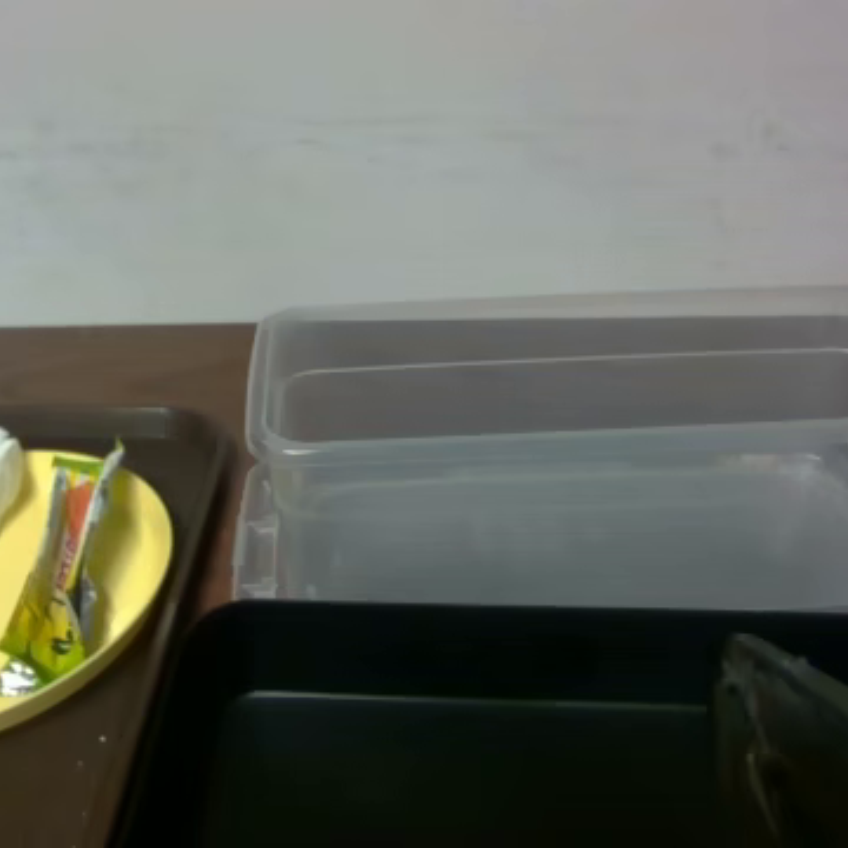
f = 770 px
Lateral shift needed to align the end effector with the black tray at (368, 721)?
right 1.6 cm
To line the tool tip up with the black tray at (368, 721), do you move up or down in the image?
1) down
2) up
1)
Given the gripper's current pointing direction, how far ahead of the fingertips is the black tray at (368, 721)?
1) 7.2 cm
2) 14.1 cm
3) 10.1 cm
2)
